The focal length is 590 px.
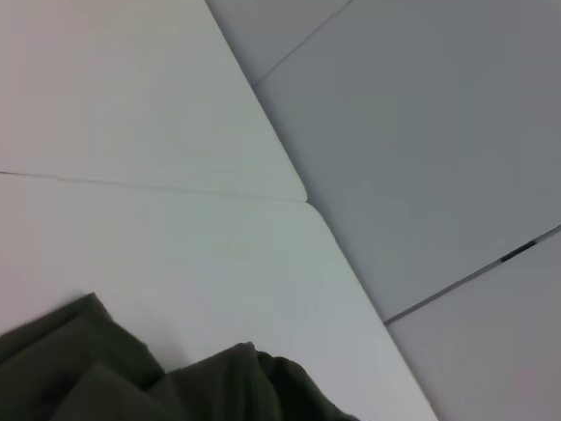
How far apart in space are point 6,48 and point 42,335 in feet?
0.82

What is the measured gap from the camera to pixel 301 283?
63.5 cm

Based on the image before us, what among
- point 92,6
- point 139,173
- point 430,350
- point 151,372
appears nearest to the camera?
point 151,372

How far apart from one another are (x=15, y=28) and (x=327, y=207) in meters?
0.45

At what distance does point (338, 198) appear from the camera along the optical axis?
793mm

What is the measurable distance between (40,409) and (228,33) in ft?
2.24

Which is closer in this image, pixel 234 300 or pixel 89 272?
pixel 89 272

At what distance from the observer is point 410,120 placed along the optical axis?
2.443 ft

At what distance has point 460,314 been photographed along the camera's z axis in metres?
0.72

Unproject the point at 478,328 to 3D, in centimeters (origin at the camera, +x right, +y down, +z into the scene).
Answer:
(23.3, 14.0, 70.6)

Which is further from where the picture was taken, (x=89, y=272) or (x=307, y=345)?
(x=307, y=345)

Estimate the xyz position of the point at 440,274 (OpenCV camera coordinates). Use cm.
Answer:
(19.5, 7.8, 72.7)

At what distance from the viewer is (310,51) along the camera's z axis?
81.4cm

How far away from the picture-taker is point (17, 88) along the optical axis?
44.8cm

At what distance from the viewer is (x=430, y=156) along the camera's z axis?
2.405 ft

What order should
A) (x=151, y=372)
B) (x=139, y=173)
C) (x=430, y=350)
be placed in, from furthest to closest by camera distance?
(x=430, y=350) → (x=139, y=173) → (x=151, y=372)

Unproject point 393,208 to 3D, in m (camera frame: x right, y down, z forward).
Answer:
(0.144, -0.003, 0.756)

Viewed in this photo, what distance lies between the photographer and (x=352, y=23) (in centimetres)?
78.3

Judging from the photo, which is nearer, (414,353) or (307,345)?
(307,345)

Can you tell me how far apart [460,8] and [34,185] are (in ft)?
1.78

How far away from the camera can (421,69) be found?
0.74m

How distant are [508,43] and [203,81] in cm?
36.3
